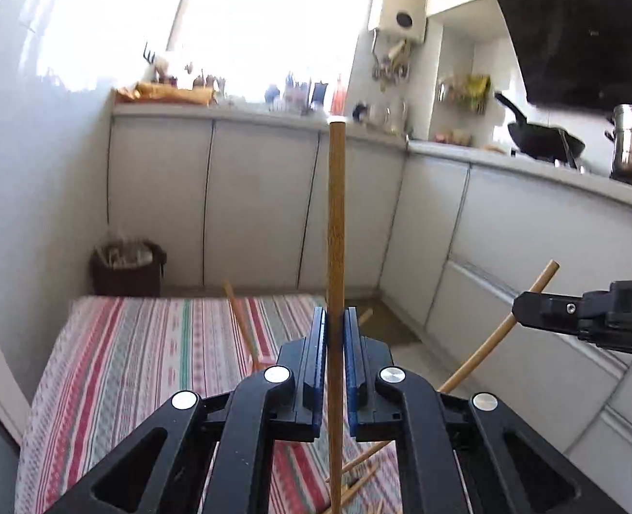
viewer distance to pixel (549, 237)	58.8 centimeters.
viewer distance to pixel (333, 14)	140.9 centimeters.
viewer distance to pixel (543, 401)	55.6 centimeters.
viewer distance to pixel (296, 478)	29.5 centimeters.
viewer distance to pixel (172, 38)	119.1 centimeters.
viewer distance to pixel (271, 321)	61.9 centimeters.
